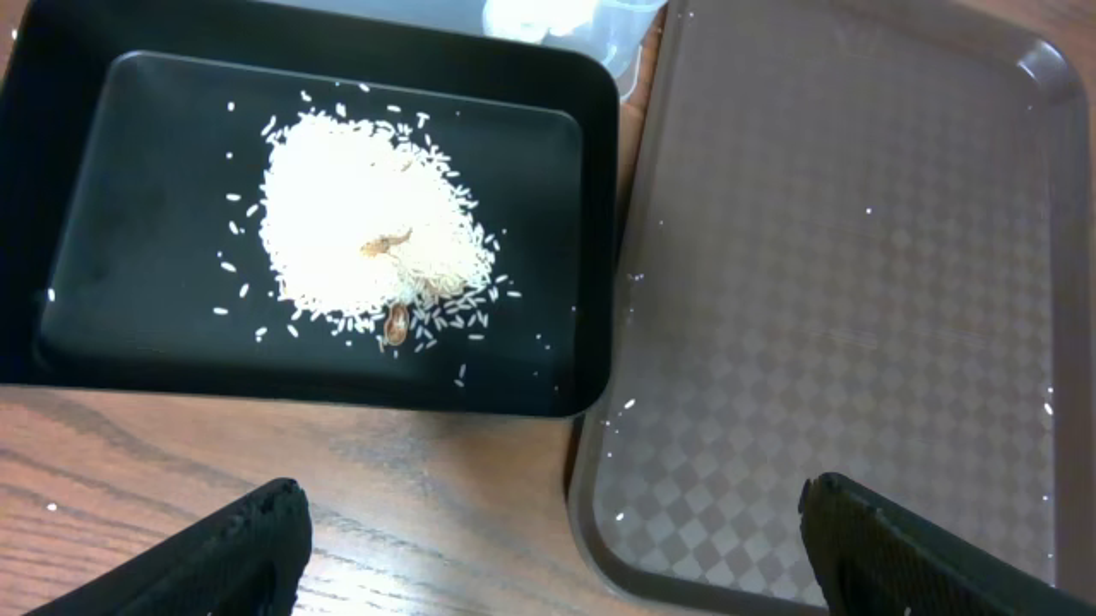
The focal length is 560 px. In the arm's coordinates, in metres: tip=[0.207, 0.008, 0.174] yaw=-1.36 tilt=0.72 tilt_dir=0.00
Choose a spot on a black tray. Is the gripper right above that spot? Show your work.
Black tray: pixel (131, 71)
Where the gripper would land: (478, 467)
Error right in the image: about -0.186 m
Error up in the image: about 0.194 m
Image right, in the arm's axes = (cos(yaw), sin(yaw)) = (cos(-1.36), sin(-1.36)) = (0.209, -0.978)
Image up, in the arm's axes = (-sin(yaw), cos(yaw)) = (0.978, 0.209)
Move = error right * image right + error up * image up = -0.186 * (0.209, -0.978) + 0.194 * (0.978, 0.209) = (0.151, 0.222) m
New position = tip + move = (0.207, 0.008) + (0.151, 0.222) = (0.358, 0.230) m
Length of the move = sqrt(0.151^2 + 0.222^2) = 0.268 m
Lined up (within 0.02 m)? 0.268 >= 0.02, so no
